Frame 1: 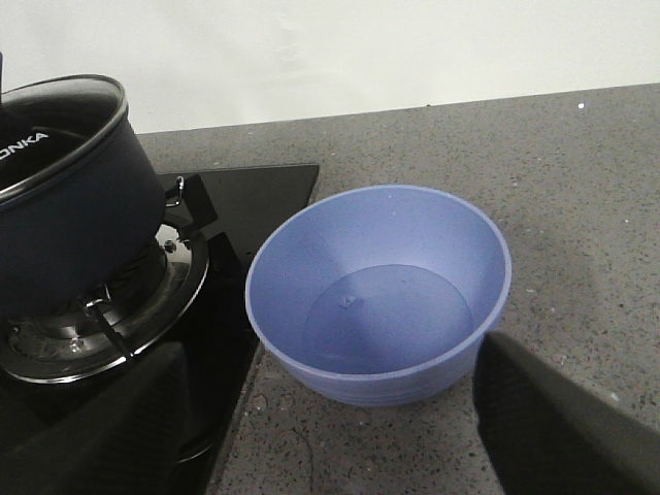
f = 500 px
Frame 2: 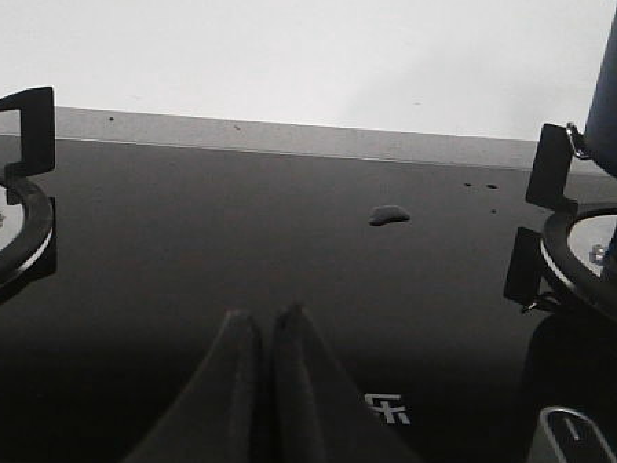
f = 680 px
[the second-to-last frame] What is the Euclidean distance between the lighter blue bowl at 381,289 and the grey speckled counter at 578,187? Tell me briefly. Straight line: 0.188 metres.
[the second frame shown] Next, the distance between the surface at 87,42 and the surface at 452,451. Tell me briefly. About 0.424 metres, straight-line.
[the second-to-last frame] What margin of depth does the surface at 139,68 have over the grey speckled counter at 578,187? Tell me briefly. Around 0.181 metres, I think.
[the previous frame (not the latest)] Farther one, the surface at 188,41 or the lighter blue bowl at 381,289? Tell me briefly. the surface at 188,41
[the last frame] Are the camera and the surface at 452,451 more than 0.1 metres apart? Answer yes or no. yes
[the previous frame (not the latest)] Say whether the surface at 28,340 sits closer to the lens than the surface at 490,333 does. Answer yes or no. no
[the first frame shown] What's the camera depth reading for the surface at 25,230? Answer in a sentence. I'd estimate 0.283 metres.
